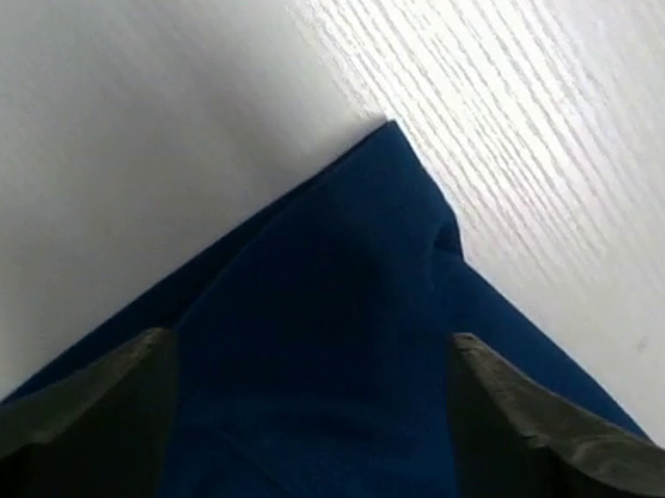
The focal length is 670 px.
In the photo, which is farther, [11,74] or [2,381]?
[2,381]

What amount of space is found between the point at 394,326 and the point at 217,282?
0.175ft

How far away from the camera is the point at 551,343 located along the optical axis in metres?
0.21

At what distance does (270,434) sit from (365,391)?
1.30 inches

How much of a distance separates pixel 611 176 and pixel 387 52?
0.245ft

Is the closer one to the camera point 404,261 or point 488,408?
point 488,408

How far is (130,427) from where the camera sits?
11.7 centimetres

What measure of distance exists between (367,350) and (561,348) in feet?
0.21

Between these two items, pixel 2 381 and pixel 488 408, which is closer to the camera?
pixel 488 408

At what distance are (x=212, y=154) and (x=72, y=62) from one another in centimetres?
4.3

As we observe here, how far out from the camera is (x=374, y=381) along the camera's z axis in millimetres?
203

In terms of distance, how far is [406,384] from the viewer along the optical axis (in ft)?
0.67

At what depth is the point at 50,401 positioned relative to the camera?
99mm

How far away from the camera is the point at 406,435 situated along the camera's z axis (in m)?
0.21

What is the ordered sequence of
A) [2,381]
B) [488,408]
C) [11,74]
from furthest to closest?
[2,381] > [11,74] > [488,408]

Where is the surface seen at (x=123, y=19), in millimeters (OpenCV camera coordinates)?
(-54, -60, 175)

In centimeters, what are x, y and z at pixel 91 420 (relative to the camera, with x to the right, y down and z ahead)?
(-3.6, 2.6, 9.9)

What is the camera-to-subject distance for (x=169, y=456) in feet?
0.69

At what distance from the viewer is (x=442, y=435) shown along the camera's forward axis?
209 millimetres

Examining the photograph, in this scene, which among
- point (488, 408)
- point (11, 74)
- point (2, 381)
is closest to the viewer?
point (488, 408)

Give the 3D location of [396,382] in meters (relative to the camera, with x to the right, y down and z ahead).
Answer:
(0.020, 0.041, 0.204)

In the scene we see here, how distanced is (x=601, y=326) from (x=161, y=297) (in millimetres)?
135

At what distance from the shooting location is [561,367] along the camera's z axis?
0.686ft
